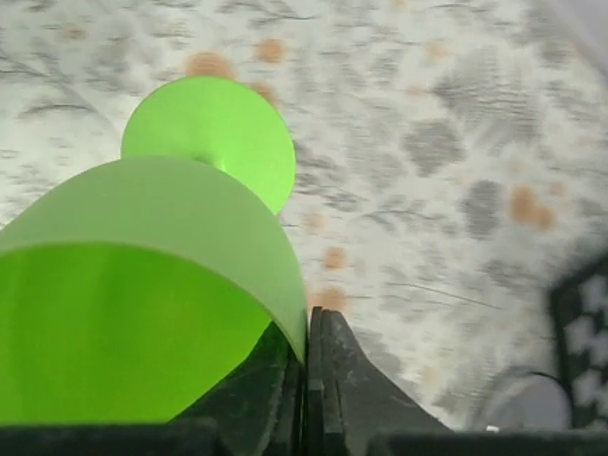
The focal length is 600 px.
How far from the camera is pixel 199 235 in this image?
0.112m

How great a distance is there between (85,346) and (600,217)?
67.7cm

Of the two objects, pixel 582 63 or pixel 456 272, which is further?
pixel 582 63

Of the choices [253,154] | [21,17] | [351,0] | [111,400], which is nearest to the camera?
[111,400]

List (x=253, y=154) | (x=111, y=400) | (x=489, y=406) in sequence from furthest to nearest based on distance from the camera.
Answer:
(x=489, y=406), (x=253, y=154), (x=111, y=400)

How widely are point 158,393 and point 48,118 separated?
282 mm

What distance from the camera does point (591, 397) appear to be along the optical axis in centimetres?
68.9

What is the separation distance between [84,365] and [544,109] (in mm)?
585

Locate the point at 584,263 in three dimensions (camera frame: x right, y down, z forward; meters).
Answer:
(0.328, 0.042, 0.687)

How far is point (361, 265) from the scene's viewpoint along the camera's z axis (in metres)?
0.519

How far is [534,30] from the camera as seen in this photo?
602 mm

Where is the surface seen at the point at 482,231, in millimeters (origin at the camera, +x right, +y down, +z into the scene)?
(178, 4, 593)

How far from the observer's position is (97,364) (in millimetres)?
151

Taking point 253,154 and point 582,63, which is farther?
point 582,63

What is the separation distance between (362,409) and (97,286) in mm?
95

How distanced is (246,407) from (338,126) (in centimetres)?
42.6

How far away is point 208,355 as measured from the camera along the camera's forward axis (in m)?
0.157

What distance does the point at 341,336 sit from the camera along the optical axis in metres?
0.118

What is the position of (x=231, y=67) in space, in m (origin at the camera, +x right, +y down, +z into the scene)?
(-0.052, -0.116, 0.441)

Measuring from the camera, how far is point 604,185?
2.267ft

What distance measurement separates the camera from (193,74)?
16.79 inches

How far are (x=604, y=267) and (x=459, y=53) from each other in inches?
12.32

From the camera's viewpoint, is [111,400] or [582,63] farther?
[582,63]
